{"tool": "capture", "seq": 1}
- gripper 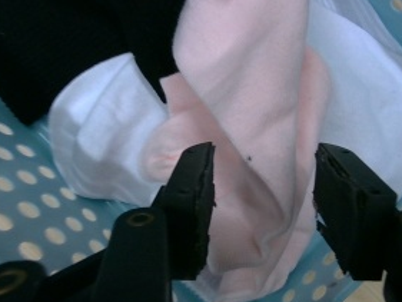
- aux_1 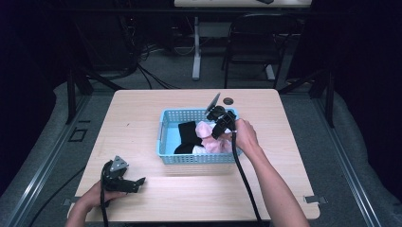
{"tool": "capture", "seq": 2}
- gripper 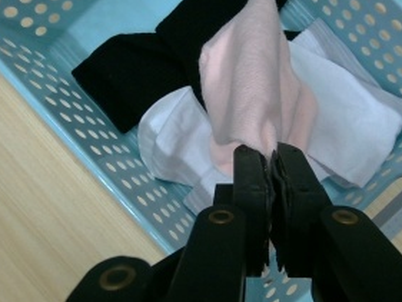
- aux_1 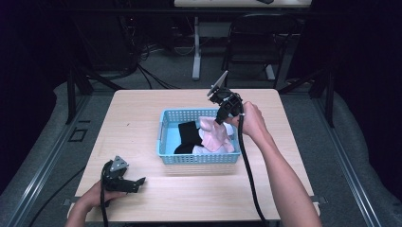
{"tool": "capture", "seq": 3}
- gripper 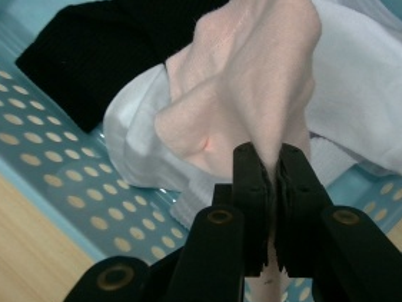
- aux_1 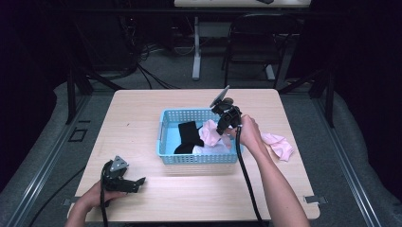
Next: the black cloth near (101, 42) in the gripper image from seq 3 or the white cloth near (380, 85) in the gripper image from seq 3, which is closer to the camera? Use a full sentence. In the comparison between the black cloth near (101, 42) in the gripper image from seq 3 and the white cloth near (380, 85) in the gripper image from seq 3, the closer to the camera is the white cloth.
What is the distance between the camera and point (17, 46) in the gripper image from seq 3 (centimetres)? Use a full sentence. The range from the camera to point (17, 46) in the gripper image from seq 3 is 23.4 centimetres.
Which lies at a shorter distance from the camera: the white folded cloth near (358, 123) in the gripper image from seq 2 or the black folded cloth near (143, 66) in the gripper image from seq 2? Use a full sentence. Checking the white folded cloth near (358, 123) in the gripper image from seq 2 against the black folded cloth near (143, 66) in the gripper image from seq 2, the one with less depth is the white folded cloth.
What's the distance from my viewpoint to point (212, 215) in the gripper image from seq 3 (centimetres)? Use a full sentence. The camera sees point (212, 215) in the gripper image from seq 3 at a depth of 7.3 centimetres.
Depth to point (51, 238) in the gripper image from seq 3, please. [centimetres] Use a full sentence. Measured from the camera, point (51, 238) in the gripper image from seq 3 is 23.7 centimetres away.
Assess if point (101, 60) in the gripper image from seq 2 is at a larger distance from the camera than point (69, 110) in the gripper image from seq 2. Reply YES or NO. YES
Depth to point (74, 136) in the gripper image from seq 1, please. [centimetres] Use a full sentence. The camera is separated from point (74, 136) in the gripper image from seq 1 by 17.3 centimetres.
